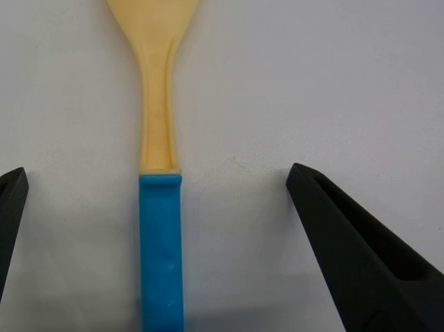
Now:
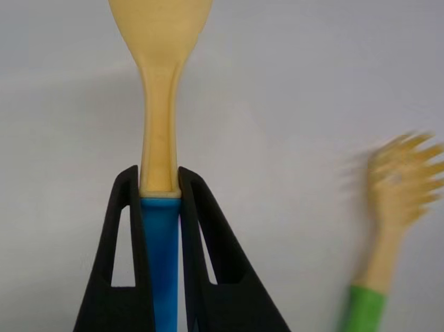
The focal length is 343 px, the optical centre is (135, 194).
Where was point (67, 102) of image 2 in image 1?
out of view
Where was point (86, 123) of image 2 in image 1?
[82, 17]
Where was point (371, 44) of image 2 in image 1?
out of view
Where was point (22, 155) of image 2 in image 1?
out of view
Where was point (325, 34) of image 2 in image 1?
out of view
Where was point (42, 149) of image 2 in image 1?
[14, 56]
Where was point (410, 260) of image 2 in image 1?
out of view
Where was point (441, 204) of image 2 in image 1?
out of view
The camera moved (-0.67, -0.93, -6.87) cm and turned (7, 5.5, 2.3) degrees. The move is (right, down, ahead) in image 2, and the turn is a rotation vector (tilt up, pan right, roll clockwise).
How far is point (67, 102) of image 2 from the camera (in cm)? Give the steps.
Same point in image 1: out of view, so can't triangulate
Estimated depth ≈ 21.0 cm
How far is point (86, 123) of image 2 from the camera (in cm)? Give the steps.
Same point in image 1: (82, 17)
Lens distortion: small
Without the rotation = (82, 17) rotated by (-7, -5.5, -2.3) degrees = (45, 67)
Disparity in y = 67 - 123 = -56 px
Pixels from centre = 67 - 194 = -127 px
Depth = (focal length * move down - pixels from centre * move ahead) / disparity = (343 * (-0.93) - (-127) * (-6.87)) / (-56) = (-318.99 - 872.49) / (-56) = -1191.48 / (-56) = 21.3 cm
